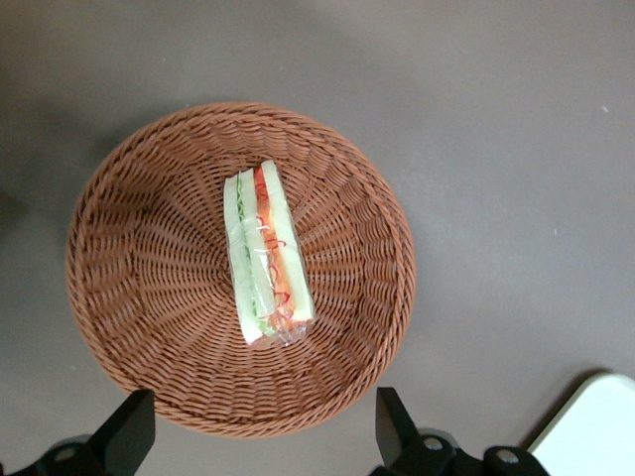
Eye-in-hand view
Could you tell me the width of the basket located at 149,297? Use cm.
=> 28.8 centimetres
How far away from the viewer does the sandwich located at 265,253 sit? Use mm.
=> 268 millimetres
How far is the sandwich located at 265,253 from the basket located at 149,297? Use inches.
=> 6.4 inches
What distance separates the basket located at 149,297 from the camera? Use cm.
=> 36.4 centimetres
